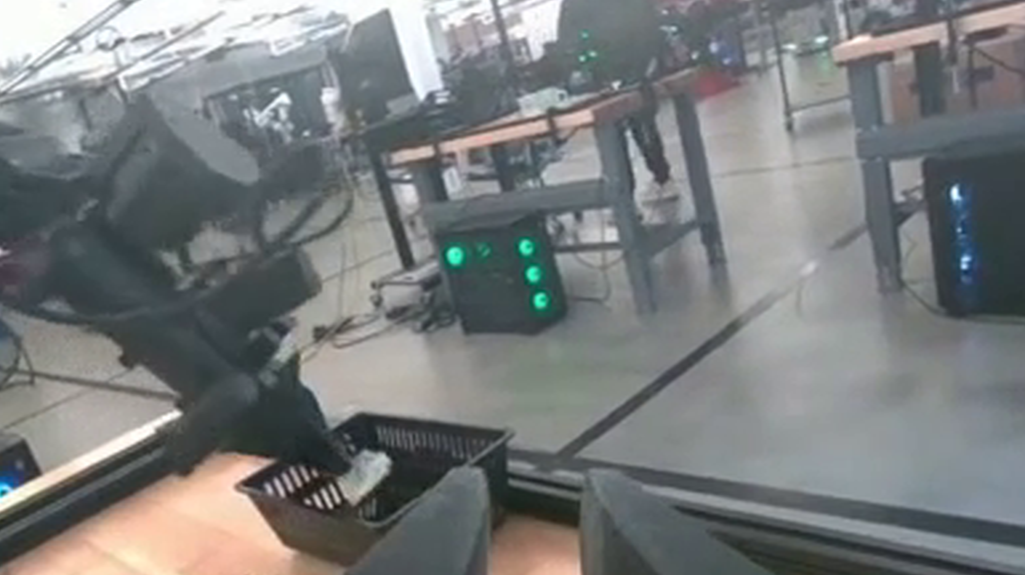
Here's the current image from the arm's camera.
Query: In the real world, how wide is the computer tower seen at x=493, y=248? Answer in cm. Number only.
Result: 52.5
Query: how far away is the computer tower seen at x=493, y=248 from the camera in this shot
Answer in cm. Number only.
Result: 382.8
